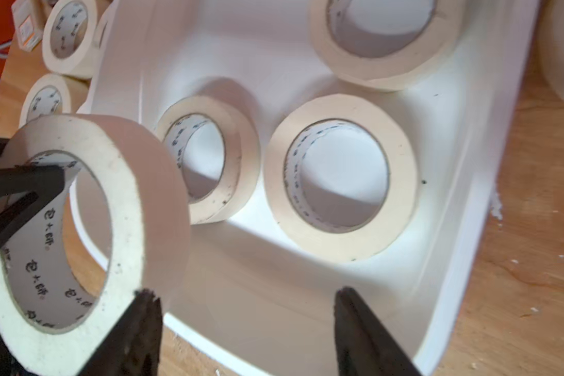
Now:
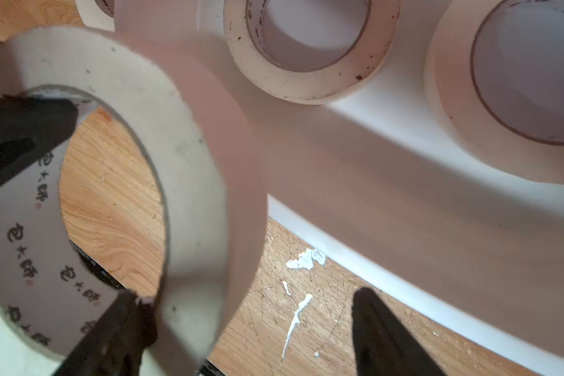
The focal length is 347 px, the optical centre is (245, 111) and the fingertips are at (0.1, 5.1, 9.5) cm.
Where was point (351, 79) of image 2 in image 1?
[220, 204]
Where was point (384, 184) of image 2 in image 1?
[265, 276]
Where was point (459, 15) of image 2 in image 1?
[273, 152]
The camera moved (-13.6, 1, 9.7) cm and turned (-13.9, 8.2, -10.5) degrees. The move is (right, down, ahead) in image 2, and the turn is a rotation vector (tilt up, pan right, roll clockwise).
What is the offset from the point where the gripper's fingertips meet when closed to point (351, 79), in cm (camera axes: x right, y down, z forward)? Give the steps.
Match in image 1: (220, 204)
Lens distortion: small
Corrected for the turn = (220, 204) rotated by (13.9, -8.2, 10.5) degrees = (162, 109)
Shift in x = 162 − 351 = -189 px
Pixels from centre = 162 − 245 = -83 px
Depth = (focal length × move right − pixels from centre × move ahead) / shift = (347 × (-13.6) − (-83) × 9.7) / (-189) = (-4719.2 − (-805.1)) / (-189) = -3914.1 / (-189) = 20.7 cm
Right of the camera = (x − centre x) × depth / focal length = (351 − 245) × 20.7 / 347 = 6.3 cm
Down from the camera = (y − centre y) × depth / focal length = (79 − 111) × 20.7 / 347 = -1.9 cm
From the fingertips = (right, down, depth) − fingertips = (6.3, -1.9, 20.7) − (0.1, 5.1, 9.5) = (6.2, -7.0, 11.2) cm
Between the fingers? no
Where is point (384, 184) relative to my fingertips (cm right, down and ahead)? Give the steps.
Match in image 1: (265, 276)
Lens distortion: small
Corrected for the turn = (265, 276) rotated by (13.9, -8.2, 10.5) degrees = (195, 179)
Shift in x = 195 − 384 = -189 px
Pixels from centre = 195 − 245 = -50 px
Depth = (focal length × move right − pixels from centre × move ahead) / shift = (347 × (-13.6) − (-50) × 9.7) / (-189) = (-4719.2 − (-485)) / (-189) = -4234.2 / (-189) = 22.4 cm
Right of the camera ≈ 9.0 cm
Down from the camera ≈ 4.4 cm
From the fingertips = (right, down, depth) − fingertips = (9.0, 4.4, 22.4) − (0.1, 5.1, 9.5) = (8.9, -0.7, 12.9) cm
Between the fingers? no
